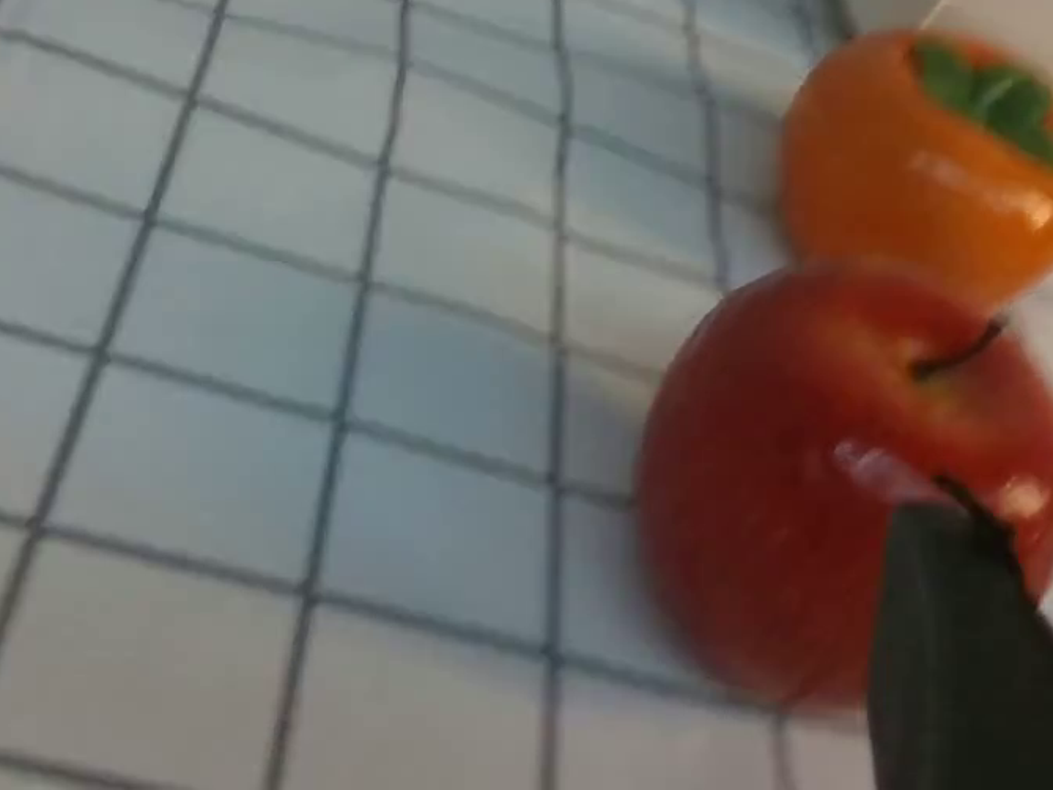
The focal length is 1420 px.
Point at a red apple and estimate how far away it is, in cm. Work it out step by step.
Pixel: (847, 383)
Edges: (650, 583), (1029, 360)
Size in the image = sqrt((1029 - 650)^2 + (583 - 360)^2) = 440 px
True size: about 8.1 cm
Distance from the camera = focal length * true size / size in the image = 1420 * 8.1 / 440 = 26.1 cm
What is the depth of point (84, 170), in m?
0.305
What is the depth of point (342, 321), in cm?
29.9
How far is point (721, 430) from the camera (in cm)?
24.2
